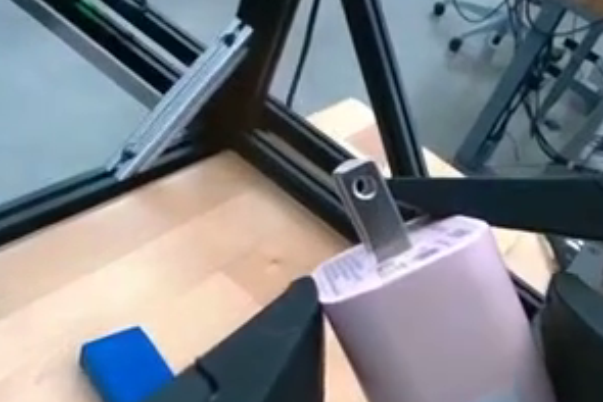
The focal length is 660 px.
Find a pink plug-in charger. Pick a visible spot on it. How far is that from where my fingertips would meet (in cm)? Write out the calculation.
Where the fingertips would meet: at (443, 308), depth ≈ 10.9 cm
Pink plug-in charger: at (415, 290), depth ≈ 9.4 cm
Ahead = object depth - fingertip depth = 9.4 - 10.9 = -1.5 cm
Right of the fingertips ≈ -0.5 cm
Down from the fingertips ≈ -0.5 cm
Distance = sqrt(ahead^2 + right^2 + down^2) = sqrt((-1.5)^2 + (-0.5)^2 + (-0.5)^2) = 1.7 cm
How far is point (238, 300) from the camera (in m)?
0.444
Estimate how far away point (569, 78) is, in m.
2.765
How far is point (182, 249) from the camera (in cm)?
45.9
